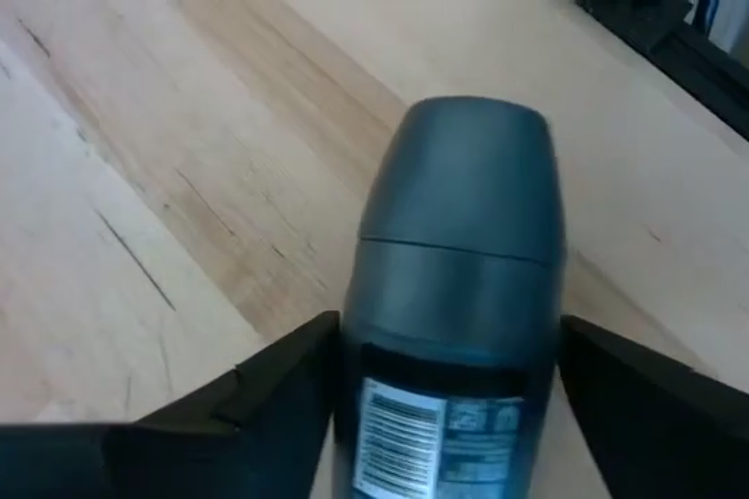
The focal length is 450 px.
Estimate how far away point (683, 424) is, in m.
0.064
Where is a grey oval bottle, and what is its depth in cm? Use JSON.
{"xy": [455, 264], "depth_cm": 8.3}
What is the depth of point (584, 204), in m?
0.131
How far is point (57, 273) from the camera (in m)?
0.121
